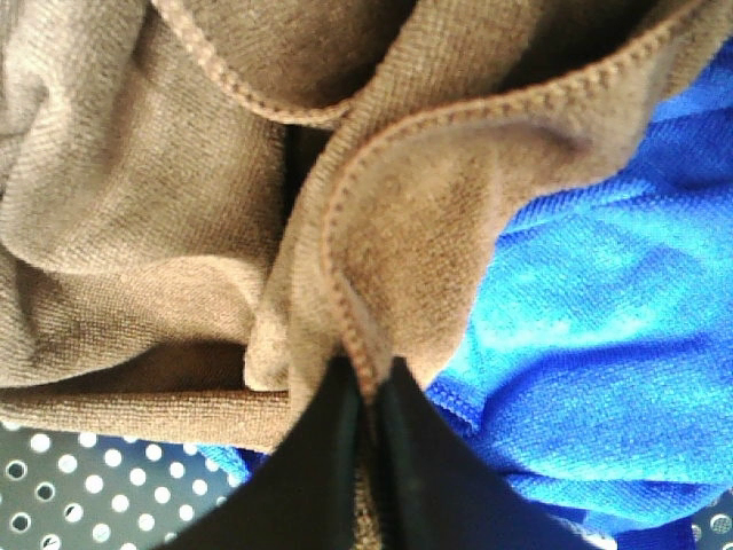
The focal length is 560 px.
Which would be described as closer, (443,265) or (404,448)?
(404,448)

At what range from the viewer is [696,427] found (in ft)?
0.510

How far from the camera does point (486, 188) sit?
11.1 centimetres

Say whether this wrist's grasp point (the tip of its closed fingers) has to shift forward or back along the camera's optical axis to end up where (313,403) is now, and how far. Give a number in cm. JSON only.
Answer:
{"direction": "back", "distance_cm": 2.6}

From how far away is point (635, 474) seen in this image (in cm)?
16.1

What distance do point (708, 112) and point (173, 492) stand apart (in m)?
0.199

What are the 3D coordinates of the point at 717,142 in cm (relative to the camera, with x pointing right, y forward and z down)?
(8.3, 13.4, -2.5)

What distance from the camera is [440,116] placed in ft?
0.322

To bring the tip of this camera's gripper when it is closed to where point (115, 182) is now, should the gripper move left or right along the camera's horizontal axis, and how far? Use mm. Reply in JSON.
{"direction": "left", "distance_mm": 56}

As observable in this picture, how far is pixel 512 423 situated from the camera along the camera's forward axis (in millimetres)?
174

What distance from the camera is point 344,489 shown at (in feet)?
0.242

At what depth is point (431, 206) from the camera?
112 millimetres

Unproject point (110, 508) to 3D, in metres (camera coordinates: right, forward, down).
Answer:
(-0.082, 0.185, 0.083)

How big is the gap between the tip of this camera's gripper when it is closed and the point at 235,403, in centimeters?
7.5

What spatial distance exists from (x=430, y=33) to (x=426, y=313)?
0.175 feet

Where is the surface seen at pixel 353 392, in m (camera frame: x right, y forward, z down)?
(-0.002, 0.099, 0.025)

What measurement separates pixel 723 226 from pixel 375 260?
0.087 m

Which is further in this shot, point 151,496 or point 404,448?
point 151,496

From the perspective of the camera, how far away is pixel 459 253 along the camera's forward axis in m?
0.115

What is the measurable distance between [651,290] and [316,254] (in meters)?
0.094

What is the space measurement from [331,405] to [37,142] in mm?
83

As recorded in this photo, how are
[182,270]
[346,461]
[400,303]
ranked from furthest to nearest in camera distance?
[182,270], [400,303], [346,461]

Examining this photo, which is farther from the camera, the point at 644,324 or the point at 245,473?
the point at 245,473

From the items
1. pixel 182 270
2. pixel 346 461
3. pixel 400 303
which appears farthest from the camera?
pixel 182 270

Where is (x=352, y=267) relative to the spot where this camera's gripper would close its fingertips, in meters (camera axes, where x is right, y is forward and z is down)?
(-0.002, -0.011, -0.028)

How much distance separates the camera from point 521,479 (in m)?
0.175
